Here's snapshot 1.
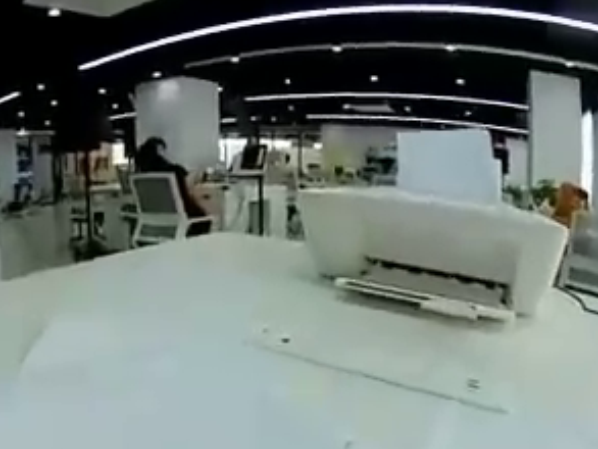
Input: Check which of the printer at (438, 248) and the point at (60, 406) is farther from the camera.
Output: The printer at (438, 248).
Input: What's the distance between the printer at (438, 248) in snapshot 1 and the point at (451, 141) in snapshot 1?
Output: Around 13.8 in.
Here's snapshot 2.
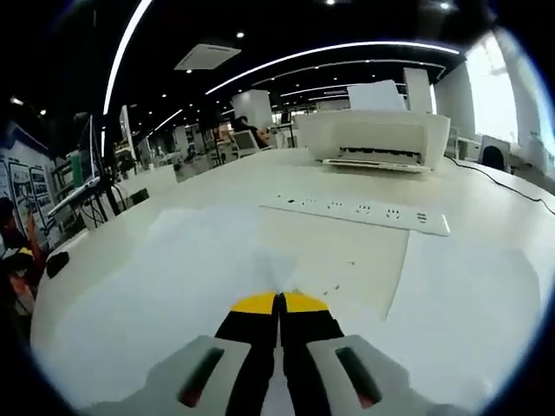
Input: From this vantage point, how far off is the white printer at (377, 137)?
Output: Around 16.0 in.
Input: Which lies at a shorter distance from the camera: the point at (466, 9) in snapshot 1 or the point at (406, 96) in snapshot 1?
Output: The point at (466, 9) in snapshot 1.
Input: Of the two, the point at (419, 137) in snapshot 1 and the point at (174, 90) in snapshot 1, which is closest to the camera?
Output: The point at (419, 137) in snapshot 1.
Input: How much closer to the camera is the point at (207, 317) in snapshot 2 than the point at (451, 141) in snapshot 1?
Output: 30.5 in.
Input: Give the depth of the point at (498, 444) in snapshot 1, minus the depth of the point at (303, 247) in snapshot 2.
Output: 3.3 in.
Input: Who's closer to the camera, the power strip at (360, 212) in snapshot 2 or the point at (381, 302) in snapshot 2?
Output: The point at (381, 302) in snapshot 2.
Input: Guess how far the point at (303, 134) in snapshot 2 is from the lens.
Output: Around 19.7 in.
